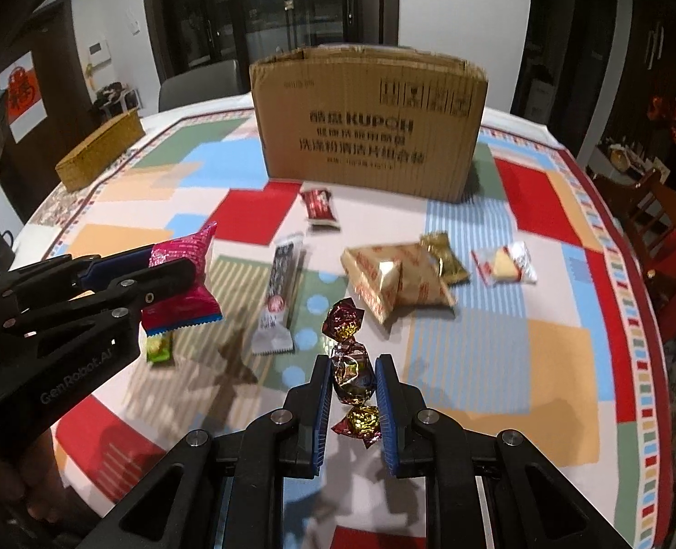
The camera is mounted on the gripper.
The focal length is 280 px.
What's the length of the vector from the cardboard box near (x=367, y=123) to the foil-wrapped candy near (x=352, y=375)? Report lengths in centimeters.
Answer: around 23 centimeters
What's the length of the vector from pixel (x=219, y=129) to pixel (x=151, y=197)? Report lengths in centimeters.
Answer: around 23 centimeters
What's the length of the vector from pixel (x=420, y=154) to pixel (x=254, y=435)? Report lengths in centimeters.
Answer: around 27 centimeters
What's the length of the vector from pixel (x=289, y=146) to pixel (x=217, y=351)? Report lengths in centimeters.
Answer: around 22 centimeters
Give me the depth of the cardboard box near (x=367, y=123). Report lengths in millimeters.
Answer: around 242 millimeters
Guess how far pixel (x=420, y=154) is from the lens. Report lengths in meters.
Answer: around 0.25 meters
